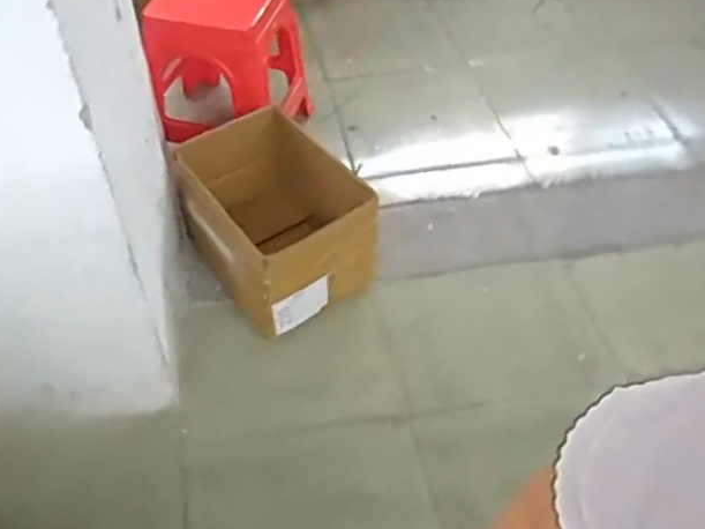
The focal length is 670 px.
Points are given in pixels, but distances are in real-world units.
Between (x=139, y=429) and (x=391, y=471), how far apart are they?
44.3cm

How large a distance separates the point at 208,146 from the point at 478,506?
2.700 ft

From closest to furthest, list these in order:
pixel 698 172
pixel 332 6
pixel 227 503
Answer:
pixel 227 503, pixel 698 172, pixel 332 6

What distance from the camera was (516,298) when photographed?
137.2 centimetres

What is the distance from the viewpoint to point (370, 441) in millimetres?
1189

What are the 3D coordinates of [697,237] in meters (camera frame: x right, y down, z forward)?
(0.746, -0.064, 1.553)

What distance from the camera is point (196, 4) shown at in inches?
58.59

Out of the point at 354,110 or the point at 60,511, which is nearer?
the point at 60,511

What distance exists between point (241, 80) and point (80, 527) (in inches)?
36.15

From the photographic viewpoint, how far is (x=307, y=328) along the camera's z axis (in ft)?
4.314

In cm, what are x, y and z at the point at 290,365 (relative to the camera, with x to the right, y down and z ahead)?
(-12.0, 18.9, 127.0)

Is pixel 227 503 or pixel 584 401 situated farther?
pixel 584 401

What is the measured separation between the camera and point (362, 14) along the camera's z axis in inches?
81.02

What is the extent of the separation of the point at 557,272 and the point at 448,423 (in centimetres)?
43.1

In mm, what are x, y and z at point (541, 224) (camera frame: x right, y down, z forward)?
(421, -93, 1559)

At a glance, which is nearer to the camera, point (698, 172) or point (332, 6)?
point (698, 172)

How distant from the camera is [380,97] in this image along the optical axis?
5.910 feet

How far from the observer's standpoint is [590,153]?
1663 mm

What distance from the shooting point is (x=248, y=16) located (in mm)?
1520

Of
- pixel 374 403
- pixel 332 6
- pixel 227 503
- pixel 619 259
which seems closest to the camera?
pixel 227 503

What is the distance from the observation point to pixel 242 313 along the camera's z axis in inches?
52.06

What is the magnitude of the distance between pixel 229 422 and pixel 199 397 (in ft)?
0.234

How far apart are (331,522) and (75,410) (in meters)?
0.462
